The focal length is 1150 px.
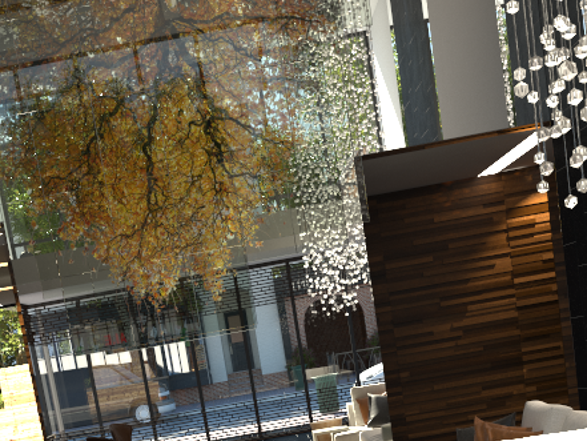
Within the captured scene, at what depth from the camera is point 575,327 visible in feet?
31.0

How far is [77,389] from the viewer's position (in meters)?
9.38

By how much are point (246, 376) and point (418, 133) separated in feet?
7.44

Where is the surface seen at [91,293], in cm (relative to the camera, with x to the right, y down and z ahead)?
(-146, 50, 855)

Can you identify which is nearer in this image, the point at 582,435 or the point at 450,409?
the point at 582,435

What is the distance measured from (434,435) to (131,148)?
208 inches

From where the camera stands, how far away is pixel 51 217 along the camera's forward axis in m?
8.59

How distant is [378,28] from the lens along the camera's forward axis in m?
9.74

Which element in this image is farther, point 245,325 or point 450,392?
point 450,392

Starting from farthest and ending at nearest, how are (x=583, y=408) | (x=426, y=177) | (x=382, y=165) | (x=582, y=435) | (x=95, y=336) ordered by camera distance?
(x=426, y=177) > (x=382, y=165) > (x=583, y=408) > (x=95, y=336) > (x=582, y=435)

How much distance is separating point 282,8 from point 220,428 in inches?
122

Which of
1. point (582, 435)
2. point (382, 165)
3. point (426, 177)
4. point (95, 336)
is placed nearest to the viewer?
point (582, 435)

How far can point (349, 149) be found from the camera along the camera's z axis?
28.6 feet

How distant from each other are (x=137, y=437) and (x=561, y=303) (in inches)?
143

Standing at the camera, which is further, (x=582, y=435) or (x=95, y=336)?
(x=95, y=336)

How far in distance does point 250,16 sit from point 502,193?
4.68 meters

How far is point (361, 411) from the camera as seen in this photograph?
9445mm

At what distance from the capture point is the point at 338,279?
376 inches

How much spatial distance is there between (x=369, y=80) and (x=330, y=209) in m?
1.43

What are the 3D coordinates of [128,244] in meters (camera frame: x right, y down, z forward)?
(-1.18, 0.16, 8.60)

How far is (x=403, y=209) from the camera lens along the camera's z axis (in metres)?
12.6

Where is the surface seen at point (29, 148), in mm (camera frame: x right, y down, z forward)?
(-1868, -494, 8639)

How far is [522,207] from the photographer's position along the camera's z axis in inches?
497
